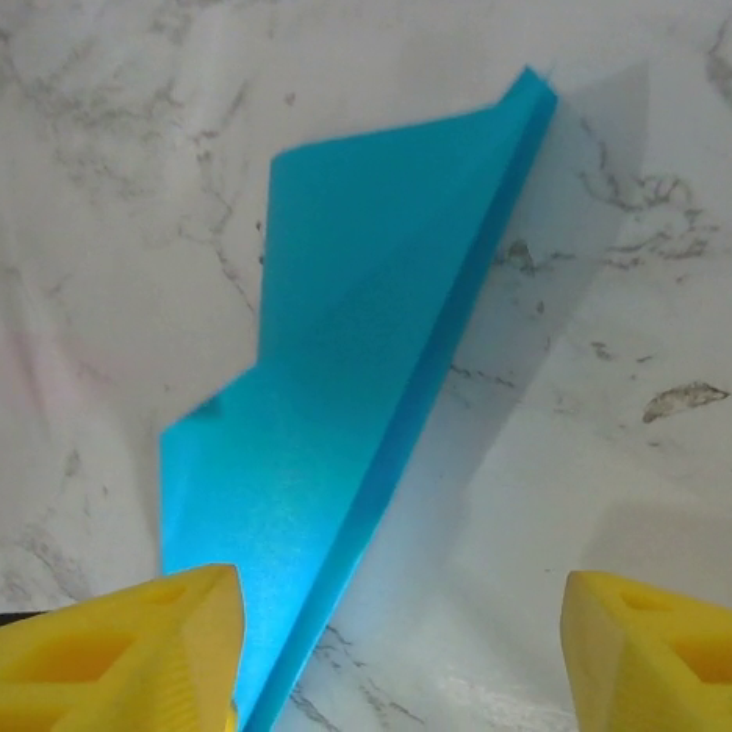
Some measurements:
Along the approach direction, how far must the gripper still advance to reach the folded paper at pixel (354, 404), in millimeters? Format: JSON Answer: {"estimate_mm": 64}
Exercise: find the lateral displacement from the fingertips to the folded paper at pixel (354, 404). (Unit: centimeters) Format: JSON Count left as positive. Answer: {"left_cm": 1.3}
